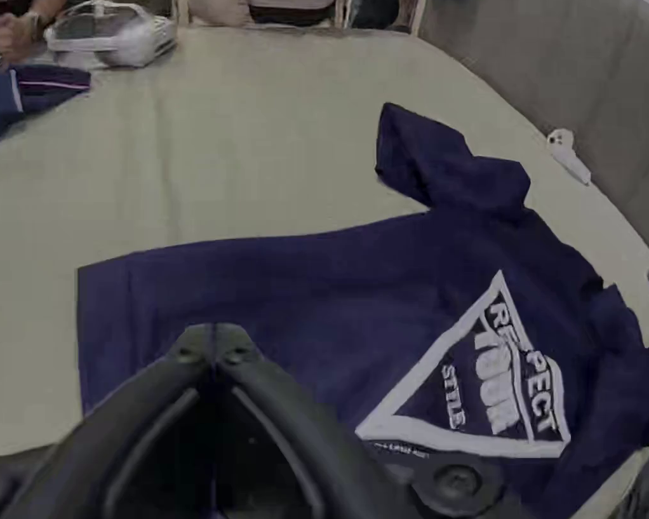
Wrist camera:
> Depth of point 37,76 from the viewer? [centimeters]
39.7cm
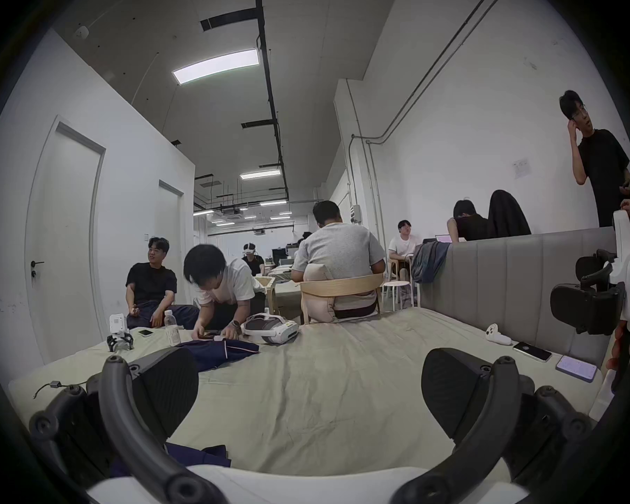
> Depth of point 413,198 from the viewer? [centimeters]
316.1cm
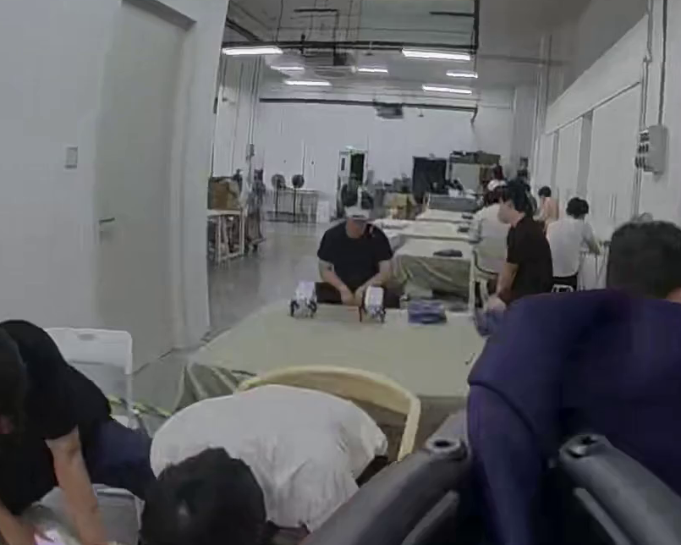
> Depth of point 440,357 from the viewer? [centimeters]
224.1cm
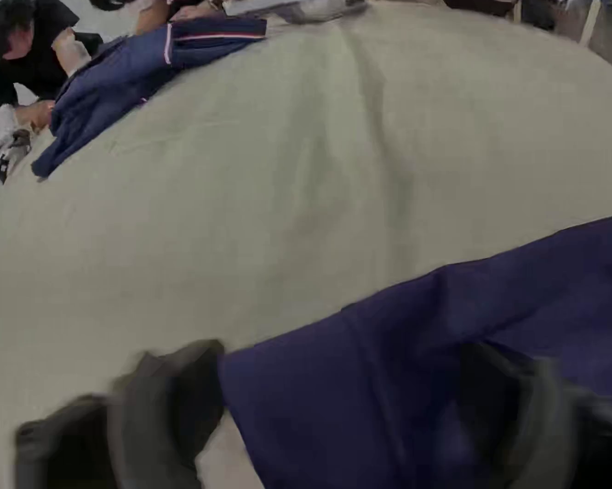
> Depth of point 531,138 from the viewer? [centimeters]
13.7cm
